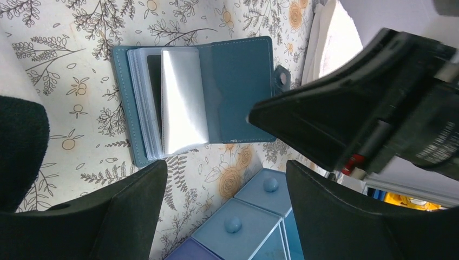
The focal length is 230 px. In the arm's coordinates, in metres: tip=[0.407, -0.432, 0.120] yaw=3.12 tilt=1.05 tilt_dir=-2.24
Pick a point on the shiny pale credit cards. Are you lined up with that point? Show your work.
Shiny pale credit cards: pixel (181, 100)
Going straight down, the gripper lands at: (157, 145)
Error right in the image ≈ 0.020 m
Error up in the image ≈ 0.041 m
Image right, in the arm's axes = (cos(yaw), sin(yaw)) = (cos(3.12), sin(3.12)) = (-1.000, 0.022)
Image up, in the arm's axes = (-sin(yaw), cos(yaw)) = (-0.022, -1.000)
Move = error right × image right + error up × image up = 0.020 × (-1.000, 0.022) + 0.041 × (-0.022, -1.000) = (-0.021, -0.041) m
New position = tip + move = (0.407, -0.432) + (-0.021, -0.041) = (0.386, -0.473) m
Distance to move = √((-0.021)² + (-0.041)²) = 0.046 m
Lined up (within 0.02 m)? 0.046 ≥ 0.02, so no
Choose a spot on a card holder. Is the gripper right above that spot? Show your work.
Card holder: pixel (238, 86)
Going straight down, the gripper lands at: (157, 145)
Error right in the image ≈ 0.059 m
Error up in the image ≈ 0.053 m
Image right, in the arm's axes = (cos(yaw), sin(yaw)) = (cos(3.12), sin(3.12)) = (-1.000, 0.022)
Image up, in the arm's axes = (-sin(yaw), cos(yaw)) = (-0.022, -1.000)
Move = error right × image right + error up × image up = 0.059 × (-1.000, 0.022) + 0.053 × (-0.022, -1.000) = (-0.060, -0.052) m
New position = tip + move = (0.407, -0.432) + (-0.060, -0.052) = (0.347, -0.484) m
Distance to move = √((-0.060)² + (-0.052)²) = 0.079 m
Lined up (within 0.02 m)? 0.079 ≥ 0.02, so no
